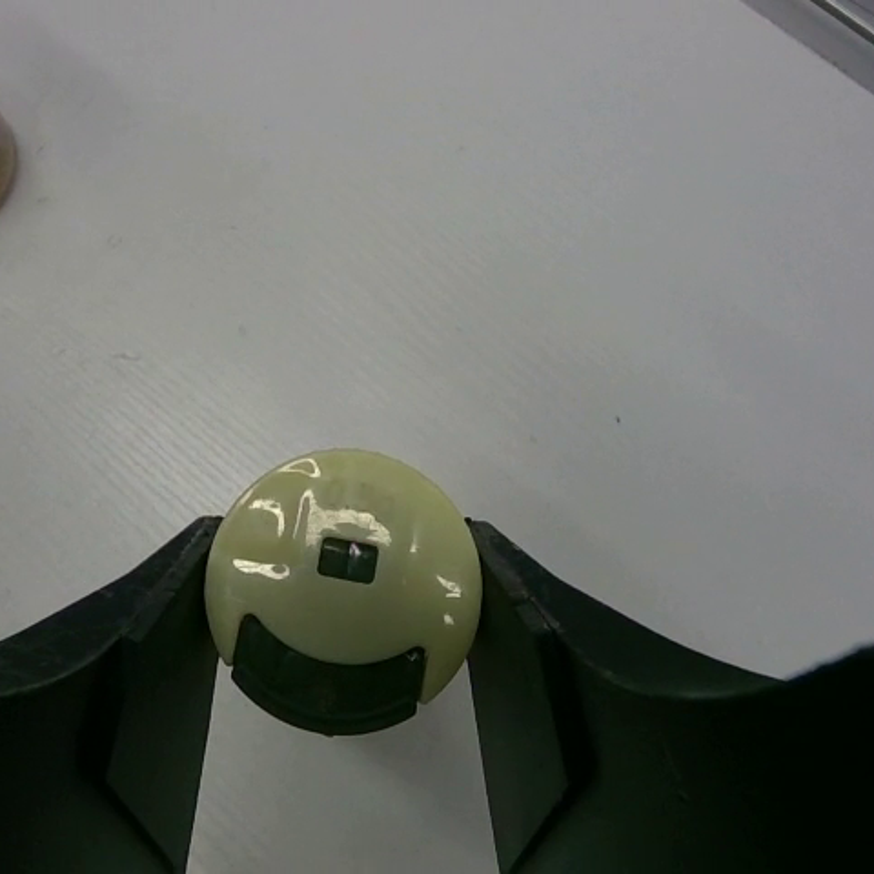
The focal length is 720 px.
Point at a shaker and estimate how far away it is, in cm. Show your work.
Location: (339, 548)
Endpoints: (243, 691), (443, 491)
Size in the image = √((443 − 243)² + (691 − 491)²) = 283 px
Actual size ≈ 4.7 cm
Distance = focal length × actual size ÷ size in the image = 720 × 4.7 ÷ 283 = 12.0 cm
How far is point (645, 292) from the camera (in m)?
0.251
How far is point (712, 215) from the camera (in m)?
0.260
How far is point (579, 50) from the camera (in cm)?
27.4
